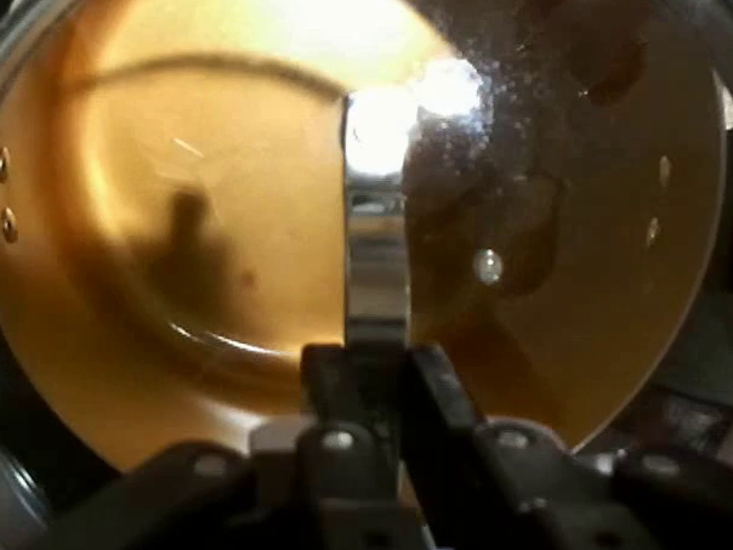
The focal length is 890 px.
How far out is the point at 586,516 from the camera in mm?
107

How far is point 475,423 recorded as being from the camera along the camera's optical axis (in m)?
0.140

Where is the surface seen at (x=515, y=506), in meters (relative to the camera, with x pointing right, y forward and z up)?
(0.018, 0.114, -0.029)

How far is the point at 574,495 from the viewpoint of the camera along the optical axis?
0.375ft

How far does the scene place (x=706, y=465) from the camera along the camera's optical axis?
0.128 metres

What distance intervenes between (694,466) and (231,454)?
2.43 inches

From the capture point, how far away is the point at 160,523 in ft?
0.338

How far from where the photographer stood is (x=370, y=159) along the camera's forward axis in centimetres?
17.3

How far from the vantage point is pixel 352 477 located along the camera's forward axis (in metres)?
0.118

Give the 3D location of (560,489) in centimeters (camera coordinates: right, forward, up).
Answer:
(2.4, 11.9, -2.8)

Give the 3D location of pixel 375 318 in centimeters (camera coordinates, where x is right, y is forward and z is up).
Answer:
(0.1, 16.7, -0.8)

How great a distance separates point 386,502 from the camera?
0.350 feet

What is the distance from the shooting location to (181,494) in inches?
4.32
